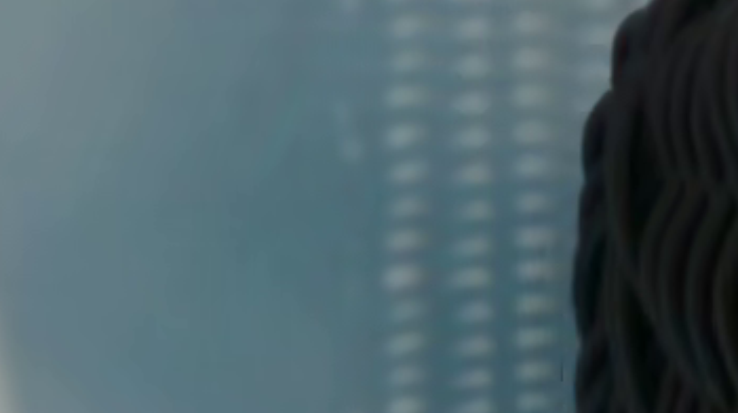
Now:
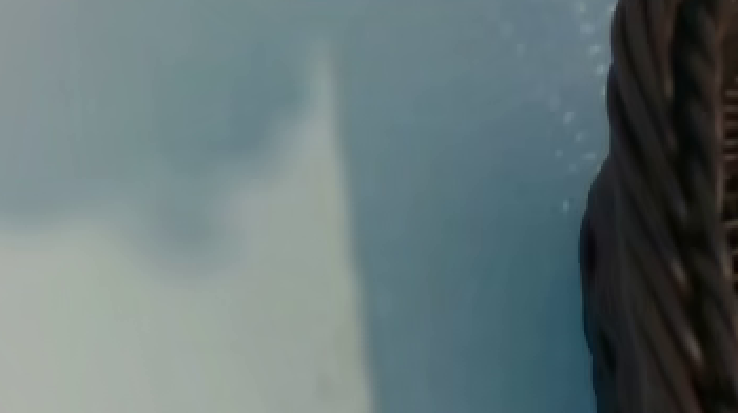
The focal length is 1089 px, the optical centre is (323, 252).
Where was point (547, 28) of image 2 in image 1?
out of view
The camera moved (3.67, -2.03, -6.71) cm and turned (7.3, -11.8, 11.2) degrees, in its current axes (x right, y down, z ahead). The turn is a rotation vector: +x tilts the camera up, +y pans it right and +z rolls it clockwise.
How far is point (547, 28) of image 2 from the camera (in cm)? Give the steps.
In image 1: out of view, so can't triangulate
Depth ~ 28.3 cm
